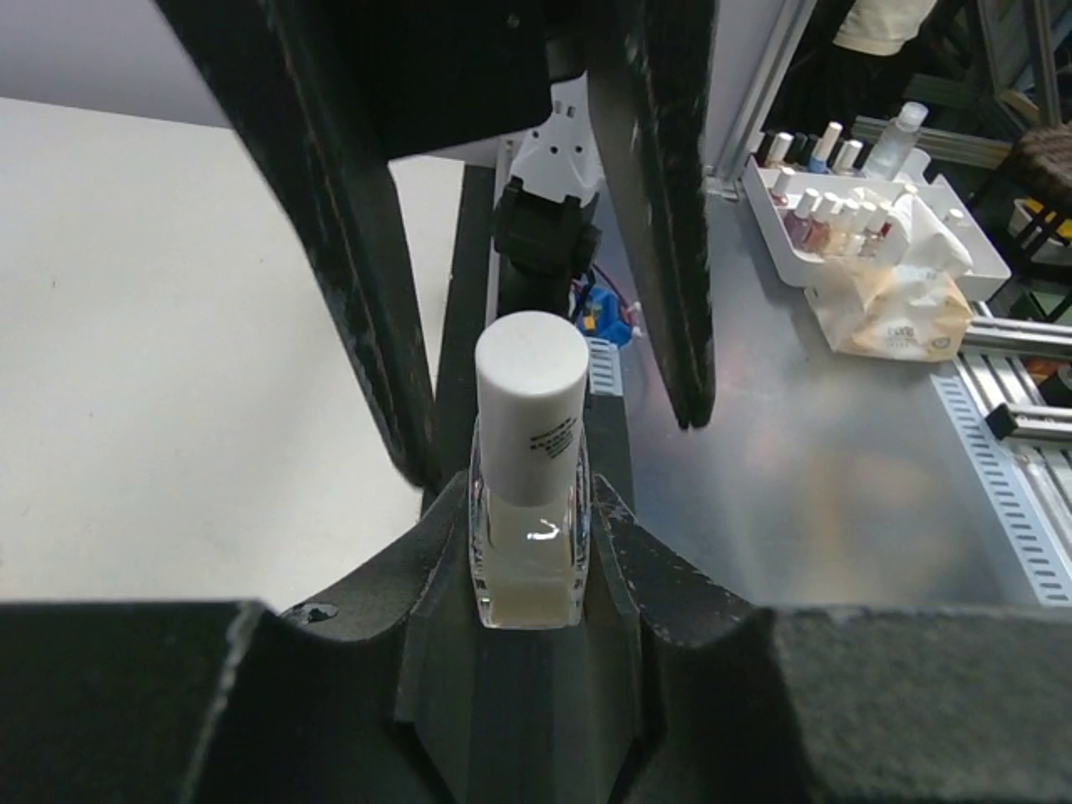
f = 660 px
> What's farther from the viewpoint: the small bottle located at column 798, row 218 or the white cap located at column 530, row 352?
The small bottle.
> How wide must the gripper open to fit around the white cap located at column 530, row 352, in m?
0.016 m.
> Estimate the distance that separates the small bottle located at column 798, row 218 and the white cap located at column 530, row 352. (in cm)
75.4 cm.
